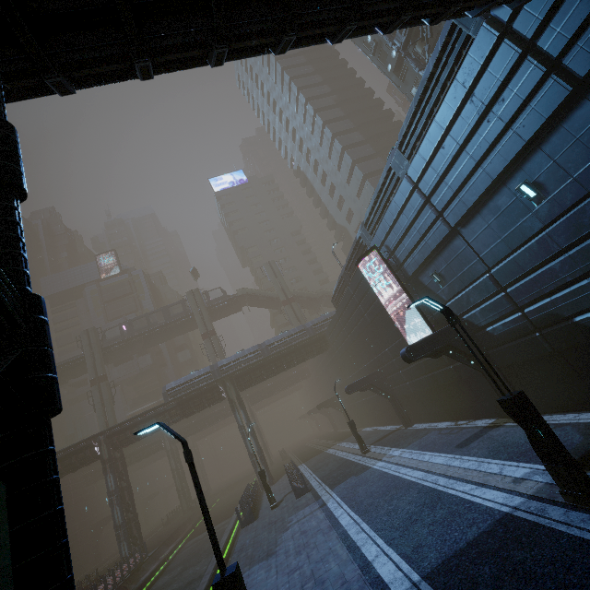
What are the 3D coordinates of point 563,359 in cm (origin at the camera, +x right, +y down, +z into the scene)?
(986, 235, 1083)

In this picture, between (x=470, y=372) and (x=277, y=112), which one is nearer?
(x=470, y=372)

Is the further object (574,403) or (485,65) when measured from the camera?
(574,403)

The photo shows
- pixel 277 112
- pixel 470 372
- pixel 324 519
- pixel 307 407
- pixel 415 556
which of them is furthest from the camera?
pixel 307 407

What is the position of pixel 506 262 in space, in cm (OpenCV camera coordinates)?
(804, -124, 1121)

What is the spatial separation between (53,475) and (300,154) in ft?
201

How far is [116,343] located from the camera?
46.8m

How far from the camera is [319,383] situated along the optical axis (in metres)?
51.7

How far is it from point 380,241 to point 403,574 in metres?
15.2

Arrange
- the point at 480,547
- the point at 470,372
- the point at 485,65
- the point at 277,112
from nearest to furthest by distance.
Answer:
the point at 480,547
the point at 485,65
the point at 470,372
the point at 277,112

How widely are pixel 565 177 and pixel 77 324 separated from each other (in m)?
78.7

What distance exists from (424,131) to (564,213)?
641cm

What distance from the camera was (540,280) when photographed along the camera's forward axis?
1031 cm

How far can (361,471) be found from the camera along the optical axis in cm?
1823

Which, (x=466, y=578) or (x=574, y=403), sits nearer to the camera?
(x=466, y=578)

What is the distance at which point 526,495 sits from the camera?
26.0 feet

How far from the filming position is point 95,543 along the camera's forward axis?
42.0 meters

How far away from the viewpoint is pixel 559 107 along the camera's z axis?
26.7ft

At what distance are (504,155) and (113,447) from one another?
38.9 m

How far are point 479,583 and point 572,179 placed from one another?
414 inches

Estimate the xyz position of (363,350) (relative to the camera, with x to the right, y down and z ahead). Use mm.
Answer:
(6490, 5270, 27875)

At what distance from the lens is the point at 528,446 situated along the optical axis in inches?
411

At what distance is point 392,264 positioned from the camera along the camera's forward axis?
17672 millimetres
